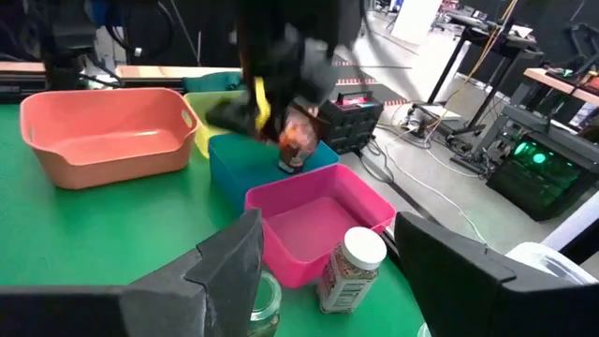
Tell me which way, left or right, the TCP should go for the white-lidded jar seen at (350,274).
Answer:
Right.
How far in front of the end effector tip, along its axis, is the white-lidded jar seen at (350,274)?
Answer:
0.16 m.
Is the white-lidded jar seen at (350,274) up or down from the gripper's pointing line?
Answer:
Down.
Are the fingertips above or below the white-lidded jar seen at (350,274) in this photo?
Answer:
Above.
